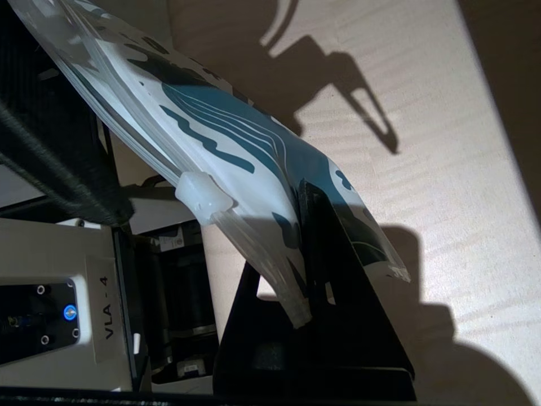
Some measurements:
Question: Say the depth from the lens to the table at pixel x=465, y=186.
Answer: around 0.215 meters

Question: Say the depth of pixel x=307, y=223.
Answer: around 0.095 meters

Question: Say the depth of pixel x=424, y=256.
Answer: around 0.214 meters

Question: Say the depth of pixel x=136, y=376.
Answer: around 0.368 meters

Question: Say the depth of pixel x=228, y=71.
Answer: around 0.266 meters

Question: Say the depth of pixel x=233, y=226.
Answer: around 0.076 meters

